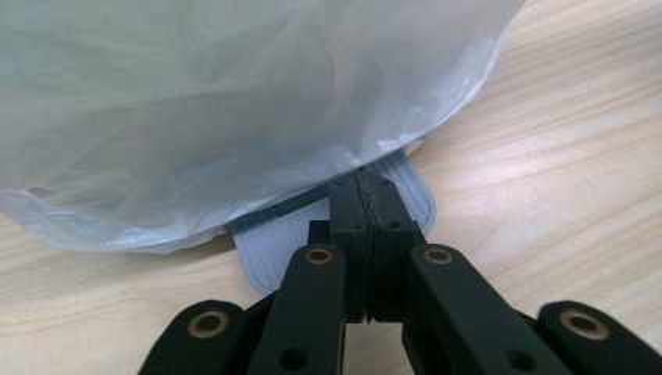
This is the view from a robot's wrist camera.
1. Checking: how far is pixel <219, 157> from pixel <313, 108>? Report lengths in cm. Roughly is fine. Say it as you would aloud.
three centimetres
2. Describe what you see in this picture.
A black gripper with closed jaws is over a flat, ribbed grey object that is partly covered by a translucent whitish plastic bag, on a pale wood-grain surface.
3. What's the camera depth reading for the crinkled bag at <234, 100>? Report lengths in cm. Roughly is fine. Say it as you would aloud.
seven centimetres
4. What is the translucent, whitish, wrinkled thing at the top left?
It looks like a plastic bag.
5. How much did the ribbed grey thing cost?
I can't tell its price from the photo.
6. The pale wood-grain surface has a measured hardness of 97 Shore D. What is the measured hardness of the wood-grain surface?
97 Shore D.
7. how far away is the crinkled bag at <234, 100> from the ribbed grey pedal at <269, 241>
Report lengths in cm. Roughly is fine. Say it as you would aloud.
five centimetres
